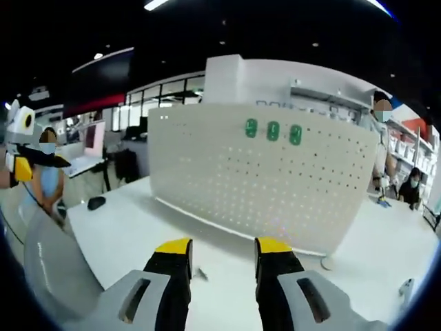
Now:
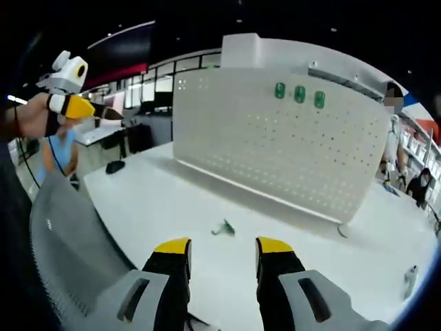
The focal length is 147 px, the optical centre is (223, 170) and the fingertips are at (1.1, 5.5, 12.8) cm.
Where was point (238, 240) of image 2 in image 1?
[213, 283]
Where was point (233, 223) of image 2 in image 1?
[206, 269]
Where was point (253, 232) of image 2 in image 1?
[228, 275]
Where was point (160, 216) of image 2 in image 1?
[137, 259]
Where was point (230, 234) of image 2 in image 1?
[204, 279]
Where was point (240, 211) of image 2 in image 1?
[216, 254]
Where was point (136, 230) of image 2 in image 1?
[116, 272]
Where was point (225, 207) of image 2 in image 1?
[200, 250]
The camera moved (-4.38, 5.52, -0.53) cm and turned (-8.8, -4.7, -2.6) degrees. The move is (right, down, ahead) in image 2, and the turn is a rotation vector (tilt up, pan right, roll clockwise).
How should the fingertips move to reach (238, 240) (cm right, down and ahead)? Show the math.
In image 1: (213, 283)
Lens distortion: too large to triangulate
Depth by eye ≈ 29.1 cm
Right of the camera ≈ 3.4 cm
Down from the camera ≈ 15.0 cm
From the fingertips = (right, down, depth) - fingertips = (3.4, 15.0, 29.1) - (1.1, 5.5, 12.8) = (2.3, 9.5, 16.3) cm
Would closing now pinch that exact spot? no
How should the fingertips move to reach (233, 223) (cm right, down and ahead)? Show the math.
In image 1: (206, 269)
Lens distortion: too large to triangulate
Depth by eye ≈ 33.4 cm
Right of the camera ≈ 2.6 cm
Down from the camera ≈ 12.7 cm
From the fingertips = (right, down, depth) - fingertips = (2.6, 12.7, 33.4) - (1.1, 5.5, 12.8) = (1.5, 7.2, 20.6) cm
Would closing now pinch that exact spot? no
